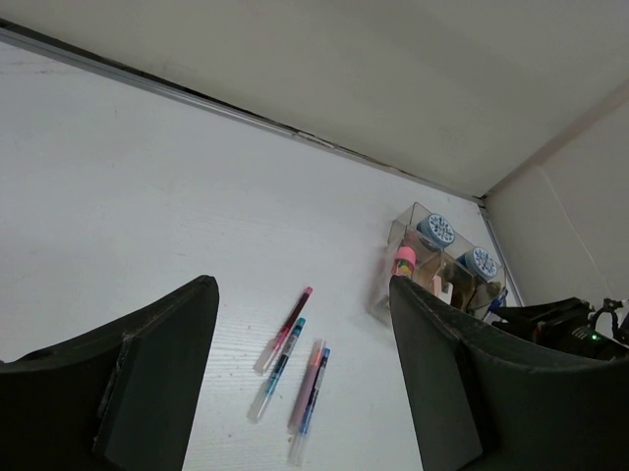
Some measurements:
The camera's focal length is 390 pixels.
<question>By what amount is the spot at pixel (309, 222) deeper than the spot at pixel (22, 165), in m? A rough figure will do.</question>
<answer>Around 0.19 metres, I think.</answer>
